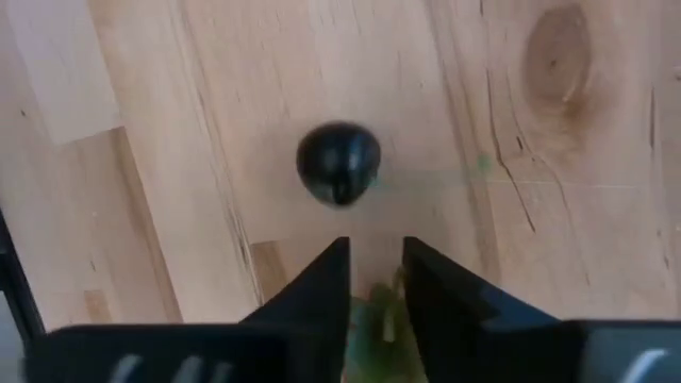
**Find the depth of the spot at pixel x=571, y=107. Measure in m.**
roughly 0.093m

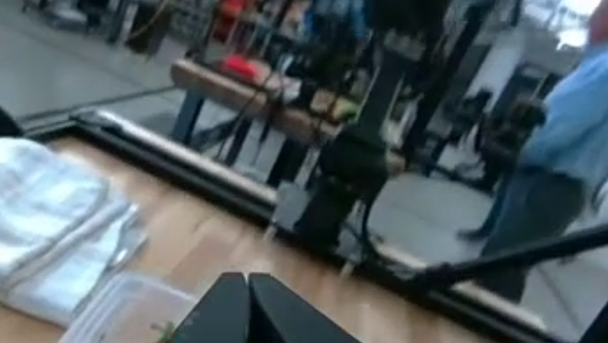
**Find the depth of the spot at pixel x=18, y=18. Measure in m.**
roughly 5.108m

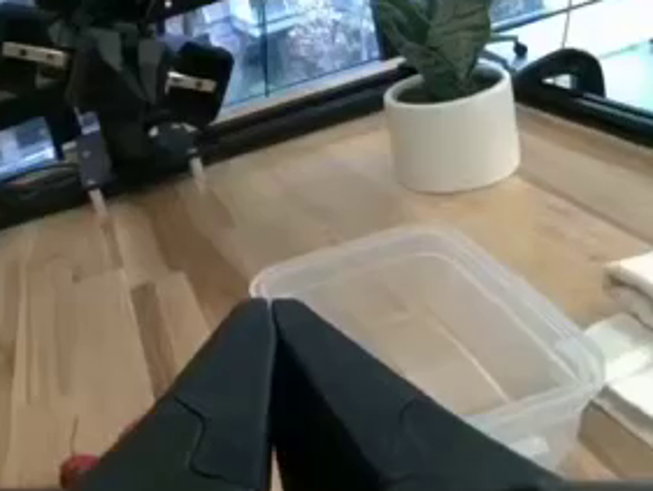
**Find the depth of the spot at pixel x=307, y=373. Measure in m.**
roughly 0.083m

